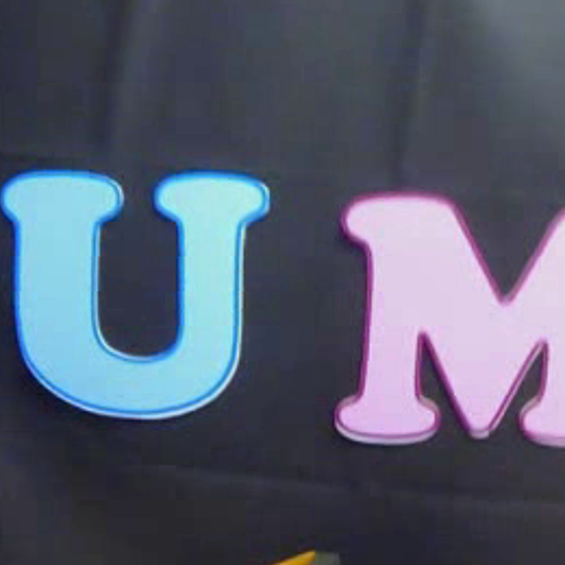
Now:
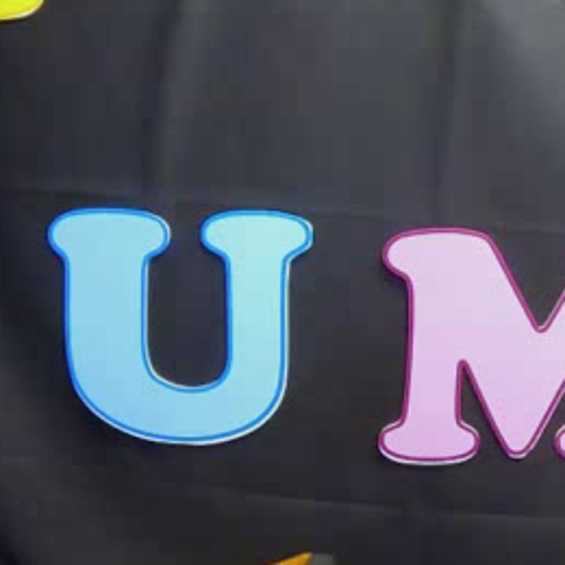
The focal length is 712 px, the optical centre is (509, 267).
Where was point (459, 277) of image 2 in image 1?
[421, 245]
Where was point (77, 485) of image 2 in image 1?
[26, 461]
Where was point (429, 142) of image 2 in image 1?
[393, 106]
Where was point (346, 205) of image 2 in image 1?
[305, 169]
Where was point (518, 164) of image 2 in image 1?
[485, 130]
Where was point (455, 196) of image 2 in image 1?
[418, 162]
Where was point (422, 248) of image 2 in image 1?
[383, 215]
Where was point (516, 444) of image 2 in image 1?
[478, 422]
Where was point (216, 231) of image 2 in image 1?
[170, 195]
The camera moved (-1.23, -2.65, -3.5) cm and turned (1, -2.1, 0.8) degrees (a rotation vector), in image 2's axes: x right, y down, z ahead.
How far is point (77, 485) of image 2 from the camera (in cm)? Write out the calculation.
In image 1: (26, 461)
Lens distortion: too large to triangulate
Estimated depth ≈ 74.8 cm
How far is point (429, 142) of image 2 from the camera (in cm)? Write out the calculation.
In image 1: (393, 106)
Lens distortion: too large to triangulate
Estimated depth ≈ 86.6 cm
